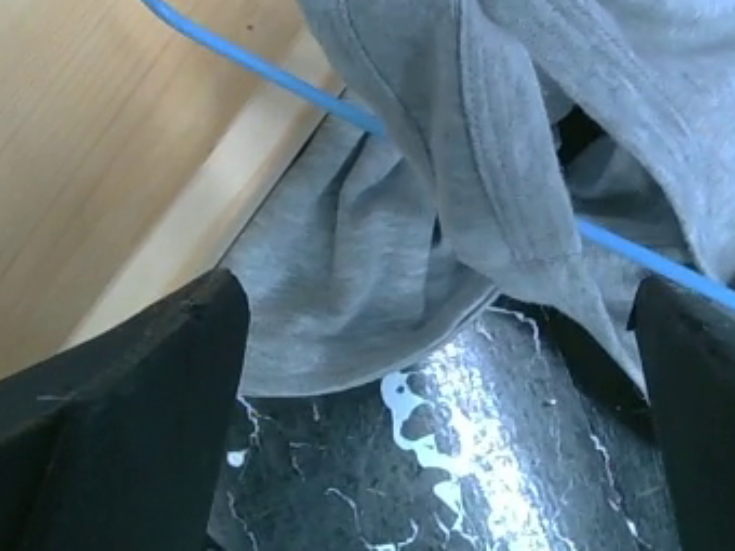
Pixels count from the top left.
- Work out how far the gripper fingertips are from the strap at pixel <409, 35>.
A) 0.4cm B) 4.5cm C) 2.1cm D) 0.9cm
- B
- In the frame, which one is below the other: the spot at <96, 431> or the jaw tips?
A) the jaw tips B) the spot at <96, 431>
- B
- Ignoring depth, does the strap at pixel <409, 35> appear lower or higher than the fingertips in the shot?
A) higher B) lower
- A
